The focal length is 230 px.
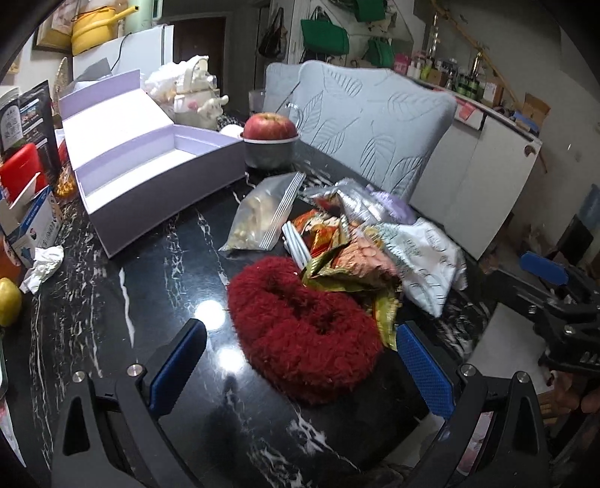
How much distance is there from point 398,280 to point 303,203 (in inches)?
6.84

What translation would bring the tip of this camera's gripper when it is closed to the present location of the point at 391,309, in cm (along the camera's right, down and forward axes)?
(5.8, 0.0, 0.4)

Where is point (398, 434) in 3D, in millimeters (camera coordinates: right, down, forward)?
(67, 121, 109)

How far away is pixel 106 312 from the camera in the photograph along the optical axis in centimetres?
14.6

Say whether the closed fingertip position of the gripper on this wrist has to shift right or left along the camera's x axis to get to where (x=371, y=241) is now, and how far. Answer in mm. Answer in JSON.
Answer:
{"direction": "right", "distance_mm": 50}

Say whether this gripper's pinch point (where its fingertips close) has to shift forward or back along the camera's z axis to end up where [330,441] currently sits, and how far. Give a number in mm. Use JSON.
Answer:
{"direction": "back", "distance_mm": 23}

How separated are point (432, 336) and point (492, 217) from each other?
1.481m

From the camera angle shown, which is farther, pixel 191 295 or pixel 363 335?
pixel 191 295

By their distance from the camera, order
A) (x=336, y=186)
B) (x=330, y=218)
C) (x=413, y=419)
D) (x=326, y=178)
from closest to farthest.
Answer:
(x=413, y=419) → (x=330, y=218) → (x=336, y=186) → (x=326, y=178)

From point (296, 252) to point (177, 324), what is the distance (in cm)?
10.7

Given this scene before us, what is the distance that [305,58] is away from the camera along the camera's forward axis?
143.4cm

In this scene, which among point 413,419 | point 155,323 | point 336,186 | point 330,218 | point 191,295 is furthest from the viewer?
point 336,186

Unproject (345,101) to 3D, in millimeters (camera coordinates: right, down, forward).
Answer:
(114, -378, 471)

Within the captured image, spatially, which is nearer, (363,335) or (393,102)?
(363,335)

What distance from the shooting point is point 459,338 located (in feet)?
0.529

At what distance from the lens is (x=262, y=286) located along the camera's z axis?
13.4 cm

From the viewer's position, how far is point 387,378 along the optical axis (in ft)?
0.456

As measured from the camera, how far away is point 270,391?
0.129 meters

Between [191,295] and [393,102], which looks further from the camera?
[393,102]

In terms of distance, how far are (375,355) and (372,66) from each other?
2672 mm

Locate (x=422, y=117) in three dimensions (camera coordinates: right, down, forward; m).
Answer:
(0.242, -0.267, 0.346)

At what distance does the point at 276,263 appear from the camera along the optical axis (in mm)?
144

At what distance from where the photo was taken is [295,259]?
0.149 meters

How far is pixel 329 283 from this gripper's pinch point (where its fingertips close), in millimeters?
25

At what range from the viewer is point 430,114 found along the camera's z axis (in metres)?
0.329

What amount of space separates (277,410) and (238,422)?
0.086ft

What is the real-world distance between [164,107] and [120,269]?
1.568ft
